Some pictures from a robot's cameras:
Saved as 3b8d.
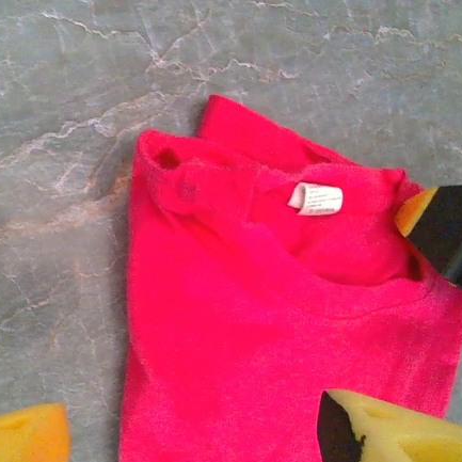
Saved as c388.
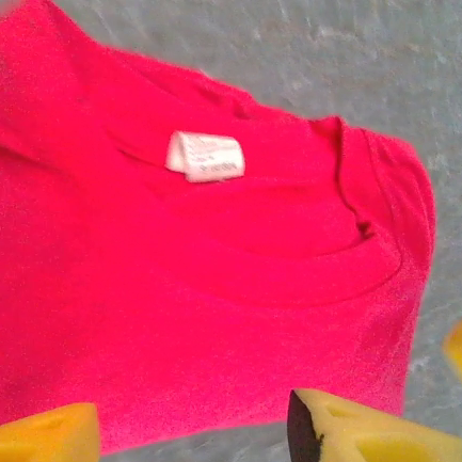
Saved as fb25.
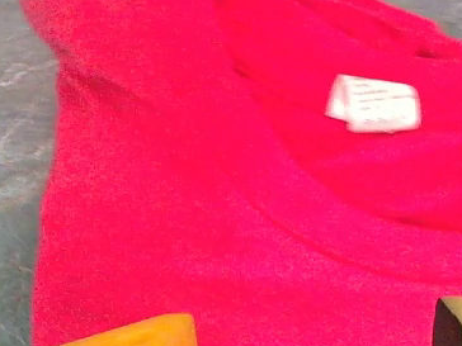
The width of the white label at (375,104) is 0.7 in.
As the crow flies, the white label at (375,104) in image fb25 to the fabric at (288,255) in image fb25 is 2.3 in.
